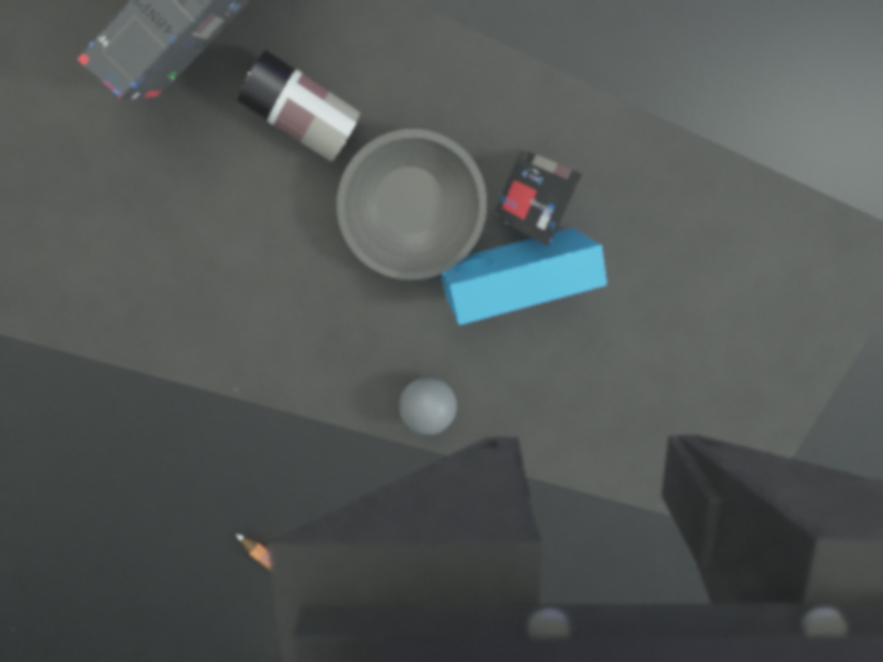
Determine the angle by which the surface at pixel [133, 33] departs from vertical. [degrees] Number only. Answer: 90
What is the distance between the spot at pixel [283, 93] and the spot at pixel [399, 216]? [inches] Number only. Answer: 4.1
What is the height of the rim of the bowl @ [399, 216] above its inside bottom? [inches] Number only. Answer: 0.8
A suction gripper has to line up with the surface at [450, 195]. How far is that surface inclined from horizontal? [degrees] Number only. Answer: 35
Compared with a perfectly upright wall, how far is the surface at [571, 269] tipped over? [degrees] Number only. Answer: 90
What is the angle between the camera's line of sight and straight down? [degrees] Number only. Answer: 23
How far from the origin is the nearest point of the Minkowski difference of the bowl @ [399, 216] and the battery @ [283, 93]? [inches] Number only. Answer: 0.3
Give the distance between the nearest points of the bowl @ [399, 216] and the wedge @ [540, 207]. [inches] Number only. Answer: 0.7
